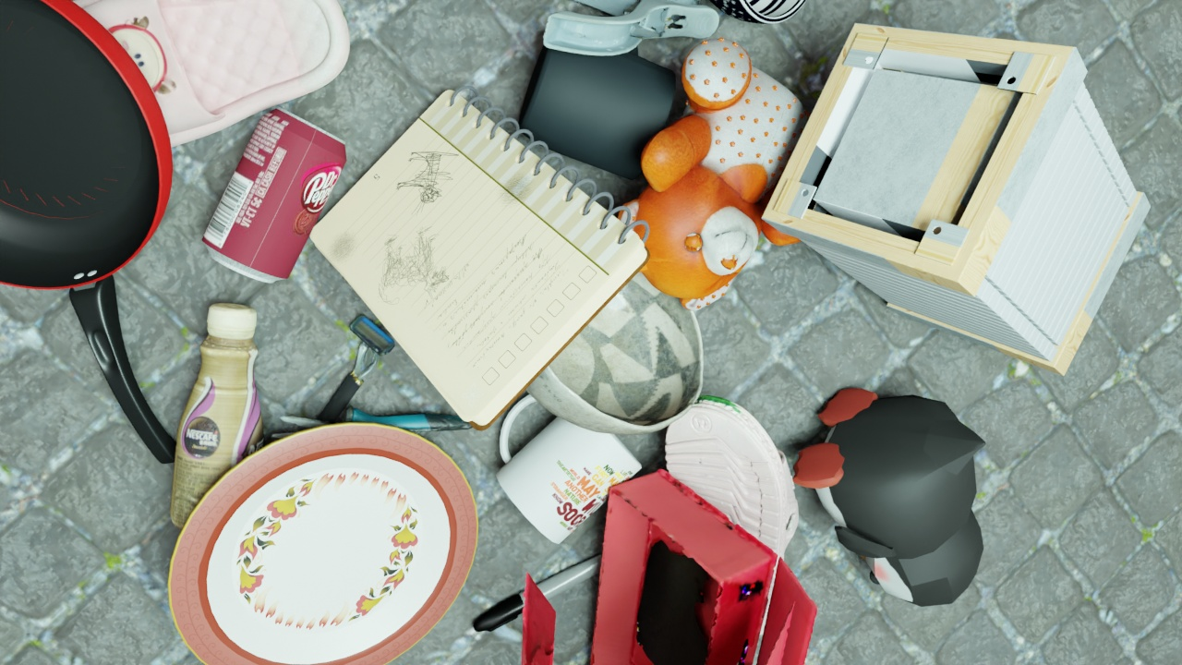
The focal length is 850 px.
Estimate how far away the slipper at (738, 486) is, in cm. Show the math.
Edges: (669, 425), (797, 524)
Physical size parallel to the image plane ≈ 13.4 cm
Apparent size = √((797 − 669)² + (524 − 425)²) = 162 px
Distance = focal length × physical size ÷ apparent size = 850 × 13.4 ÷ 162 = 70.3 cm
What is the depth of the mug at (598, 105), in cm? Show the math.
Edges: (534, 66), (673, 117)
Physical size parallel to the image plane ≈ 11.1 cm
Apparent size = √((673 − 534)² + (117 − 66)²) = 148 px
Distance = focal length × physical size ÷ apparent size = 850 × 11.1 ÷ 148 = 63.8 cm
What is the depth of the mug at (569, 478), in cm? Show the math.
Edges: (509, 410), (600, 508)
Physical size parallel to the image plane ≈ 10.6 cm
Apparent size = √((600 − 509)² + (508 − 410)²) = 134 px
Distance = focal length × physical size ÷ apparent size = 850 × 10.6 ÷ 134 = 67.2 cm
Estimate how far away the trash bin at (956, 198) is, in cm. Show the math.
Edges: (818, 100), (1130, 247)
Physical size parallel to the image plane ≈ 24.6 cm
Apparent size = √((1130 − 818)² + (247 − 100)²) = 345 px
Distance = focal length × physical size ÷ apparent size = 850 × 24.6 ÷ 345 = 60.6 cm
